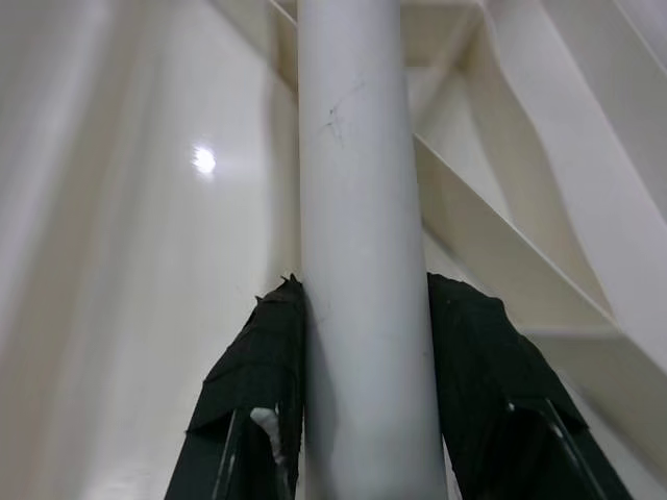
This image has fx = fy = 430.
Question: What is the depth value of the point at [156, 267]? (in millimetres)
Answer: 153 millimetres

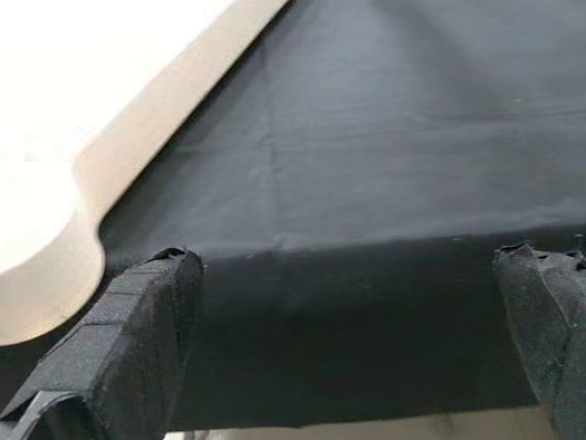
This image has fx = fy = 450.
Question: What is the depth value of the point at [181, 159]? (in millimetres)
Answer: 227 millimetres

